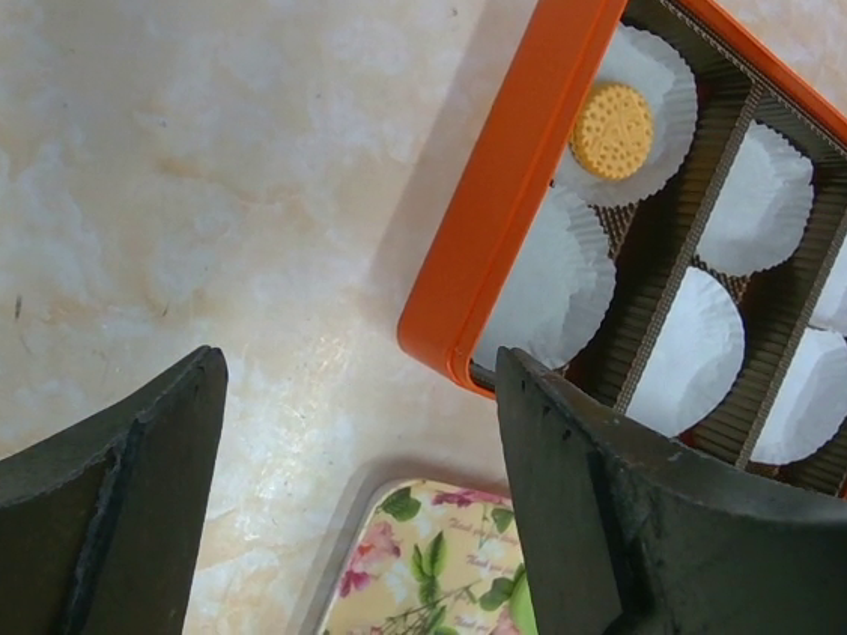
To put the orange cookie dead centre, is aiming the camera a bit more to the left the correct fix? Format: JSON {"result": "no"}
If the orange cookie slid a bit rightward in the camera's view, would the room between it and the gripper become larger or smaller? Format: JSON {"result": "larger"}
